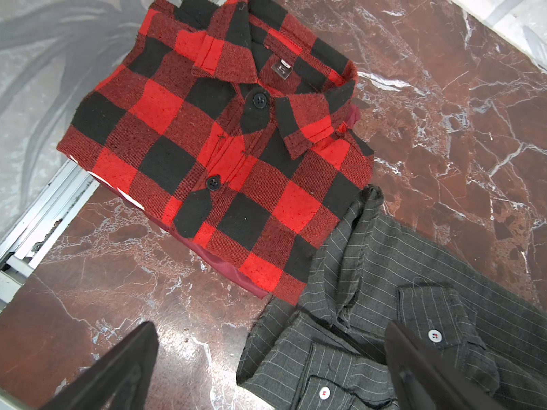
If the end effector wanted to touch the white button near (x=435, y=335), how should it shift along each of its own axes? 7.1 in to the right / 5.6 in down / 3.9 in forward.
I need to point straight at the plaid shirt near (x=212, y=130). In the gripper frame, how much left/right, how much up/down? 2.0 in to the left / 2.0 in up.
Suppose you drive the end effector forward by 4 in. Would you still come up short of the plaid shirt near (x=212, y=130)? Yes.
